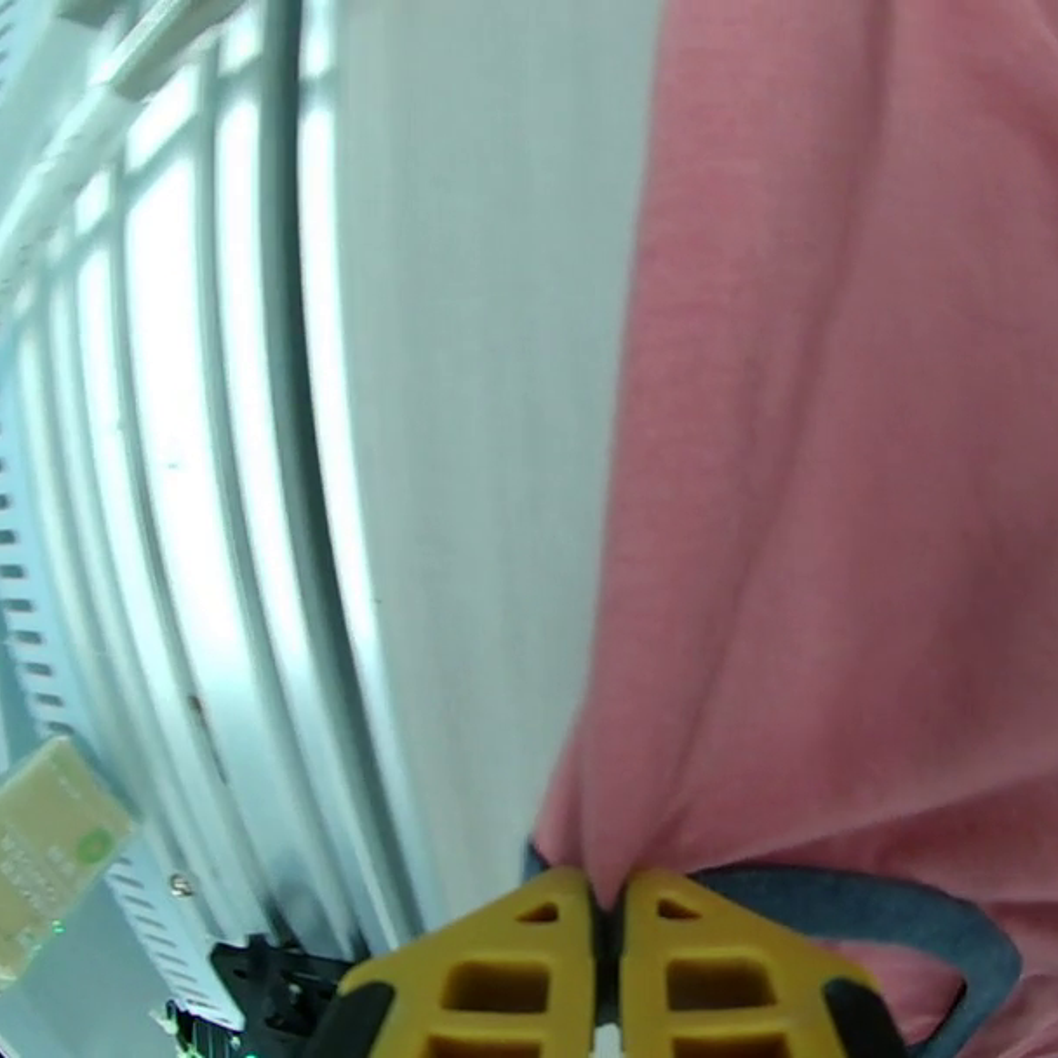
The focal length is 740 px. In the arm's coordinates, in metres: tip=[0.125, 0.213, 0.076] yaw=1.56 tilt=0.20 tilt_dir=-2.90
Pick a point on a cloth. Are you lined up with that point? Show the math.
Cloth: pixel (971, 437)
Going straight down, the gripper lands at: (646, 673)
Offset right in the picture ≈ 0.063 m
Offset up in the picture ≈ 0.053 m
Picture right, in the arm's axes = (cos(yaw), sin(yaw)) = (cos(1.56), sin(1.56)) = (0.011, 1.000)
Picture up, in the arm's axes = (-sin(yaw), cos(yaw)) = (-1.000, 0.011)
Move = offset right × picture right + offset up × picture up = 0.063 × (0.011, 1.000) + 0.053 × (-1.000, 0.011) = (-0.052, 0.064) m
New position = tip + move = (0.125, 0.213) + (-0.052, 0.064) = (0.073, 0.277) m
Length of the move = √((-0.052)² + 0.064²) = 0.082 m
Lined up (within 0.02 m)? 0.082 ≥ 0.02, so no
